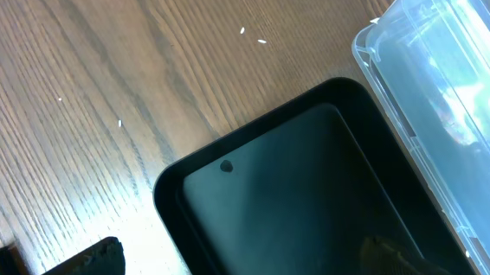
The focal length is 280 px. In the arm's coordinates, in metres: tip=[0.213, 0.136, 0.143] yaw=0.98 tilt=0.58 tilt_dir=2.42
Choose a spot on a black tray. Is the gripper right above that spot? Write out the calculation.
Black tray: pixel (272, 201)
Going straight down, the gripper lands at: (224, 210)
Gap right in the picture ≈ 0.042 m
Gap up in the picture ≈ 0.007 m
Picture right, in the arm's axes = (cos(yaw), sin(yaw)) = (cos(0.98), sin(0.98)) = (0.557, 0.830)
Picture up, in the arm's axes = (-sin(yaw), cos(yaw)) = (-0.830, 0.557)
Move = gap right × picture right + gap up × picture up = 0.042 × (0.557, 0.830) + 0.007 × (-0.830, 0.557) = (0.018, 0.039) m
Target = tip + move = (0.213, 0.136) + (0.018, 0.039) = (0.231, 0.175) m
Length of the move = √(0.018² + 0.039²) = 0.043 m
Lined up (within 0.02 m)? 0.043 ≥ 0.02, so no
